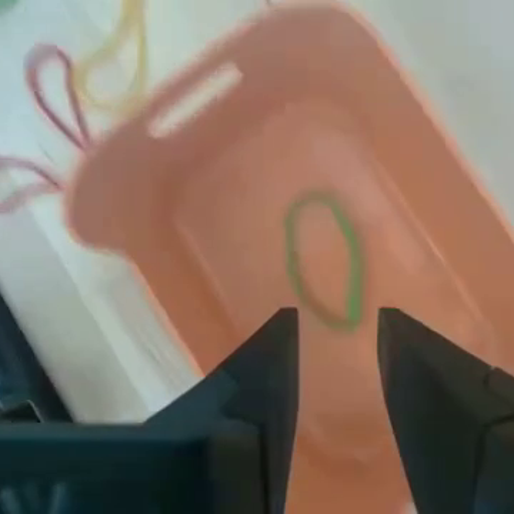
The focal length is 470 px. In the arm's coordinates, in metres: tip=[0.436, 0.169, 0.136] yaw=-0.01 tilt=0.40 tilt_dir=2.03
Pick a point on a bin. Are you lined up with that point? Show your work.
Bin: at (401, 286)
Going straight down, the gripper lands at: (352, 289)
Error right in the image ≈ 0.025 m
Error up in the image ≈ 0.002 m
Image right, in the arm's axes = (cos(yaw), sin(yaw)) = (cos(-0.01), sin(-0.01)) = (1.000, -0.010)
Image up, in the arm's axes = (-sin(yaw), cos(yaw)) = (0.010, 1.000)
Move = error right * image right + error up * image up = 0.025 * (1.000, -0.010) + 0.002 * (0.010, 1.000) = (0.025, 0.002) m
Target = tip + move = (0.436, 0.169) + (0.025, 0.002) = (0.461, 0.171) m
Distance to move = sqrt(0.025^2 + 0.002^2) = 0.025 m
Lined up (within 0.02 m)? 0.025 >= 0.02, so no
